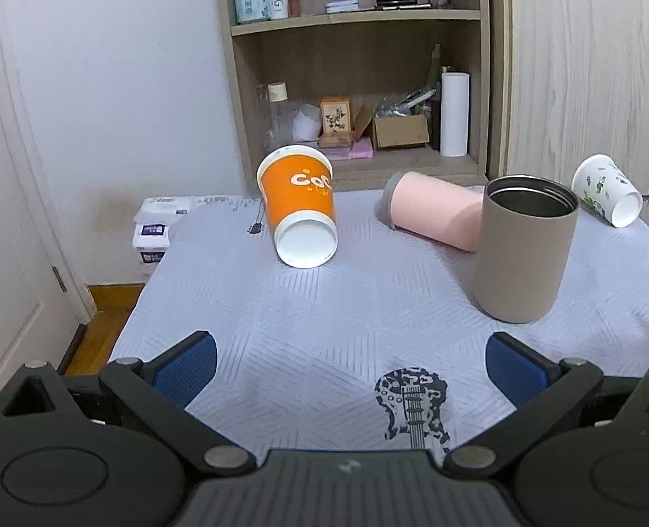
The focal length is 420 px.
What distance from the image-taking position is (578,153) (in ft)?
2.320

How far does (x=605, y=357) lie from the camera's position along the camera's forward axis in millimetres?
274

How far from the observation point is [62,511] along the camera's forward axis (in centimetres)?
4.1

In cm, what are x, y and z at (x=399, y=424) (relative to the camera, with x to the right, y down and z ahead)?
(4.9, 10.7, 26.2)

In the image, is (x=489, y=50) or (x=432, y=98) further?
(x=432, y=98)

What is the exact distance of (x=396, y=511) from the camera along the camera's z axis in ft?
0.154

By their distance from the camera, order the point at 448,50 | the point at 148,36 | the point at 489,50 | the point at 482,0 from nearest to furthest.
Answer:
the point at 482,0 → the point at 489,50 → the point at 448,50 → the point at 148,36

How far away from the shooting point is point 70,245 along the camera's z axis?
1.370 m

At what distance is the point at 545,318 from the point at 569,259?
0.104 meters

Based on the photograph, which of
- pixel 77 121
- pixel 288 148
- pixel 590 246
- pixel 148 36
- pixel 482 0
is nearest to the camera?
pixel 590 246

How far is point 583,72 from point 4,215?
1565 mm

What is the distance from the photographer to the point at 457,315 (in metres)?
0.344

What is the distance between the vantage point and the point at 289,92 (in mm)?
996

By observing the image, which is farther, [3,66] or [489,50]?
[3,66]

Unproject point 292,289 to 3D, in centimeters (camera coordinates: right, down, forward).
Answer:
(-3.0, 2.5, 39.5)

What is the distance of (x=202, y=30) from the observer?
0.969 m

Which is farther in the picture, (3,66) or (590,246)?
(3,66)

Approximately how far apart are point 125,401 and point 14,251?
4.590 feet

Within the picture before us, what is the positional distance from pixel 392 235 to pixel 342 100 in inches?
23.24

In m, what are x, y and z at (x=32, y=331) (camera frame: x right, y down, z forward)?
(-0.983, 0.244, 1.158)

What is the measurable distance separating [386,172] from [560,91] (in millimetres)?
383

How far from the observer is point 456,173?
2.632 ft

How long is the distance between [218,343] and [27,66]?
4.219ft
